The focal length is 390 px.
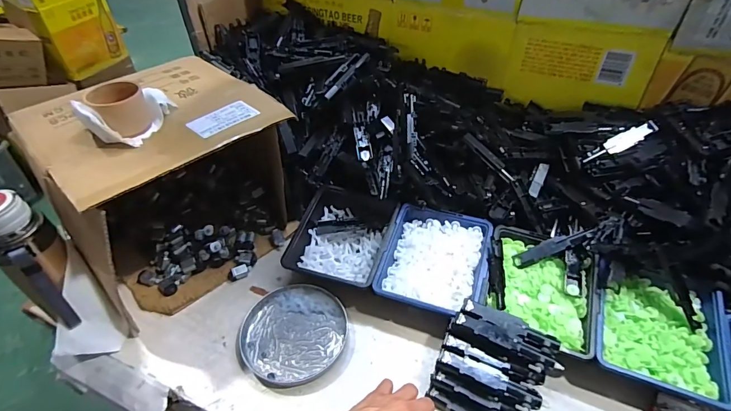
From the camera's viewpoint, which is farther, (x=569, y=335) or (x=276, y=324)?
(x=276, y=324)

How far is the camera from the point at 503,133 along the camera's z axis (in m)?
0.681

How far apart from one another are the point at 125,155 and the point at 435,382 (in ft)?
1.564

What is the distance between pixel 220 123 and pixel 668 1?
0.648 meters

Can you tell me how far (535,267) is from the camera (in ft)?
1.850

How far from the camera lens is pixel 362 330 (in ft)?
1.846

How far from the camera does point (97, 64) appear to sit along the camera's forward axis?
6.042 ft

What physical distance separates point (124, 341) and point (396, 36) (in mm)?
679

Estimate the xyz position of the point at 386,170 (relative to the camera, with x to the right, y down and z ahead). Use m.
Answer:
(0.034, -0.057, 0.631)

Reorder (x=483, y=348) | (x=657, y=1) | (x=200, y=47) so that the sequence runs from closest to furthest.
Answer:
(x=483, y=348)
(x=657, y=1)
(x=200, y=47)

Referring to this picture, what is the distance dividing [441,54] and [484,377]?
1.818 ft

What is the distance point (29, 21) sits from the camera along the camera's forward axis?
1612 mm

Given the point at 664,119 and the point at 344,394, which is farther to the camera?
the point at 664,119

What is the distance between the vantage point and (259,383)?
1.679 ft

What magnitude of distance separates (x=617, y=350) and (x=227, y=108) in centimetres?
61.8

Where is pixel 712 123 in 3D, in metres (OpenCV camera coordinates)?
(0.524, -0.123, 0.578)

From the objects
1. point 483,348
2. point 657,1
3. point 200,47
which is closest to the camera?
point 483,348

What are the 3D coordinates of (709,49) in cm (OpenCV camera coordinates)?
(50.2, -22.7, 55.8)

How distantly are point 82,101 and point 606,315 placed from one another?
72.1 cm

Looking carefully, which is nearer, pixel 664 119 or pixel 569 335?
pixel 569 335

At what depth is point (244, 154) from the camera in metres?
0.807

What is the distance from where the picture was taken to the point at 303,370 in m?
0.522

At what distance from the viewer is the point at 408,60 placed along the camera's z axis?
2.466ft
